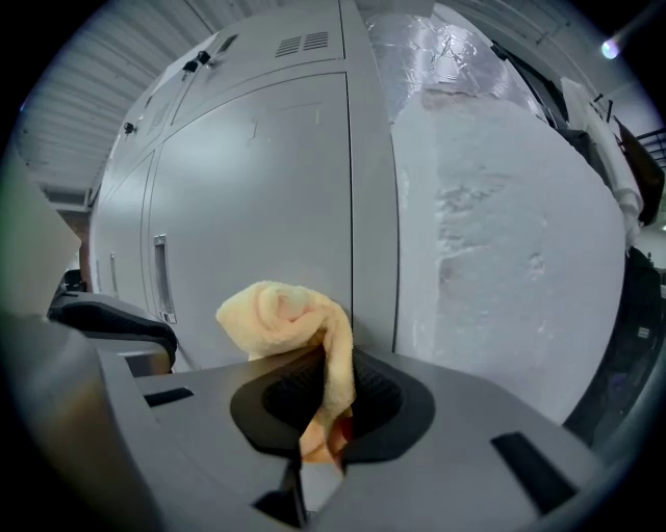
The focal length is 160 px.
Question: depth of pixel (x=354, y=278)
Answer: Approximately 104 mm

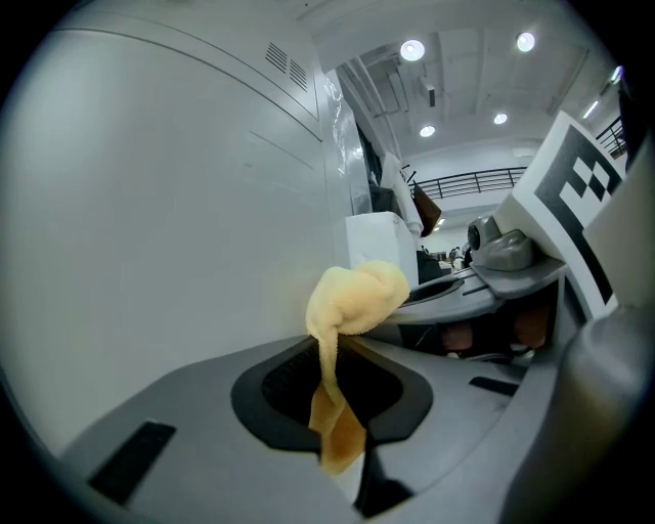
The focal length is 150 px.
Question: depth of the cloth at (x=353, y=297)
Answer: Approximately 94 mm

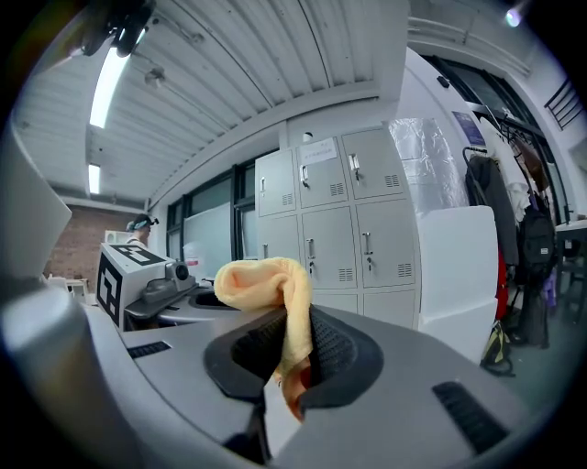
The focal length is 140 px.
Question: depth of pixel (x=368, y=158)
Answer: Approximately 660 mm

